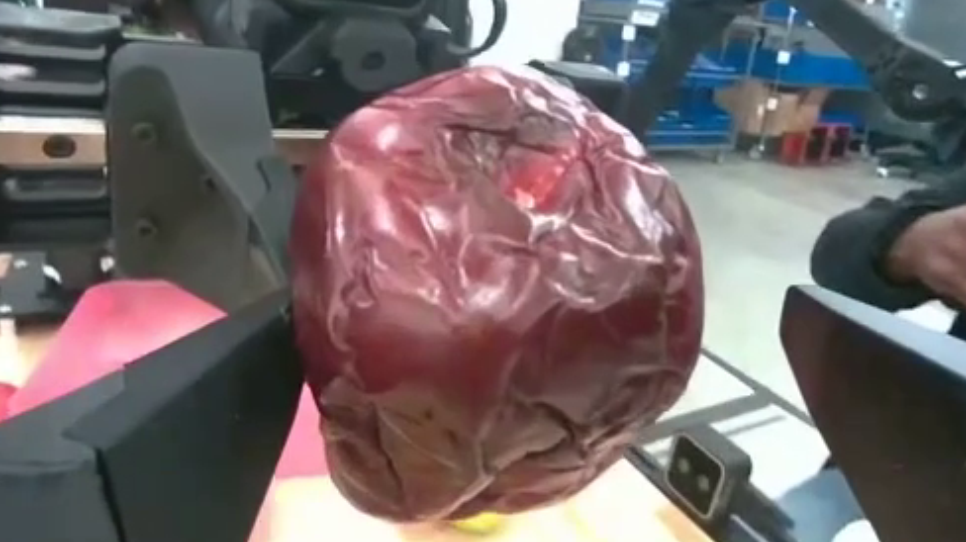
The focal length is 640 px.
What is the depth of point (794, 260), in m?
3.516
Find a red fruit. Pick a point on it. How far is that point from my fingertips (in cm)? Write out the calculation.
Where the fingertips would meet: at (560, 315), depth ~ 11.0 cm
Red fruit: at (493, 244), depth ~ 8.4 cm
Forward = object depth - fingertip depth = 8.4 - 11.0 = -2.6 cm
Right of the fingertips ~ -1.1 cm
Down from the fingertips ~ -1.4 cm
Distance = sqrt(forward**2 + right**2 + down**2) = sqrt((-2.6)**2 + (-1.1)**2 + (-1.4)**2) = 3.2 cm
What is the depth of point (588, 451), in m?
0.092
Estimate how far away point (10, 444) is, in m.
0.057
